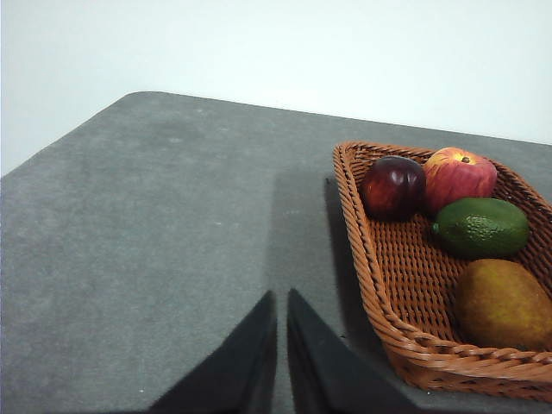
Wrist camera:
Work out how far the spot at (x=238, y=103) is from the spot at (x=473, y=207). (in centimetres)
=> 48.9 centimetres
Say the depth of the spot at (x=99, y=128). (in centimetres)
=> 54.0 centimetres
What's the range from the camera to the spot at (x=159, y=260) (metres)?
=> 0.321 metres
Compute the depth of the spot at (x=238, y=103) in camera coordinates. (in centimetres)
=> 71.9 centimetres
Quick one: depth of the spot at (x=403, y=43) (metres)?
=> 0.660 metres
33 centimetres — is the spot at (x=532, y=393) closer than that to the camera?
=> Yes
